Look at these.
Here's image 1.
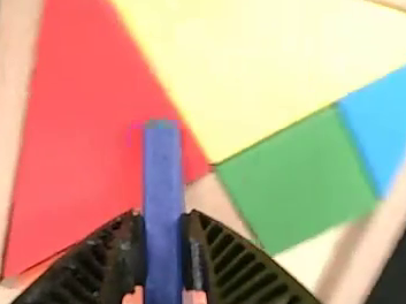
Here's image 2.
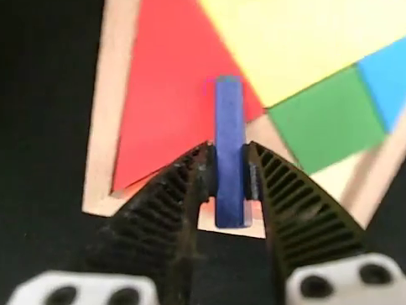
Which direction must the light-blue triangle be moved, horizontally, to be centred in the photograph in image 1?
left
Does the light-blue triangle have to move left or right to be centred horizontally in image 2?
left
